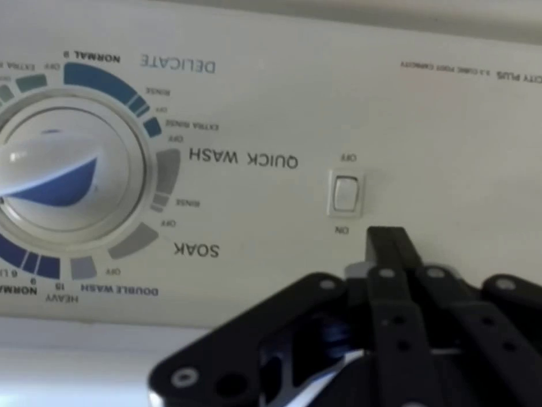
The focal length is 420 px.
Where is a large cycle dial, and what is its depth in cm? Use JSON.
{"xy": [59, 170], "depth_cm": 15.1}
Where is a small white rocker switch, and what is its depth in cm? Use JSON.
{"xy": [345, 193], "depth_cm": 18.7}
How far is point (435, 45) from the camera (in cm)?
19.8
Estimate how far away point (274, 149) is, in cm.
18.6
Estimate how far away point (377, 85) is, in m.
0.193
